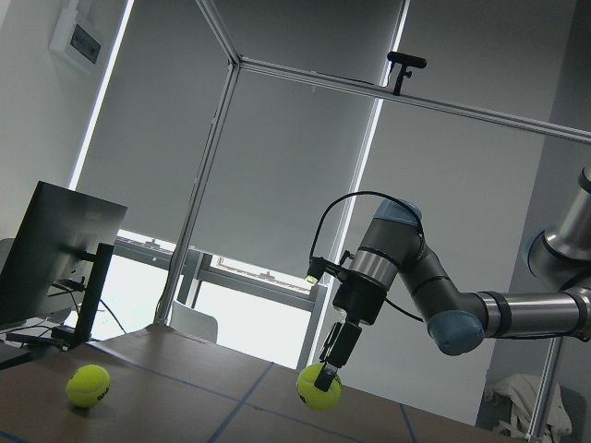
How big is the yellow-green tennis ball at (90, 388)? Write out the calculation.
Real span ≈ 6.5 cm
Opposite edges: (74, 372), (101, 399)
Span in pixels = sqrt((101 - 74)^2 + (399 - 372)^2) = 38 px
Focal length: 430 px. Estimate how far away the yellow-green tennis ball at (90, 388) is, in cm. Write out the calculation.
Distance from the camera = focal length * real span / span in pixels = 430 * 6.5 / 38 = 73.6 cm
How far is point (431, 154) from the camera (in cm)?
251.4
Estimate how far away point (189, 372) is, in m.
1.024
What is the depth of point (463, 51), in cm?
256.6
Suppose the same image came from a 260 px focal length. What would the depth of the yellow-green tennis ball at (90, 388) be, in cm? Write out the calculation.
Distance from the camera = focal length * real span / span in pixels = 260 * 6.5 / 38 = 44.5 cm
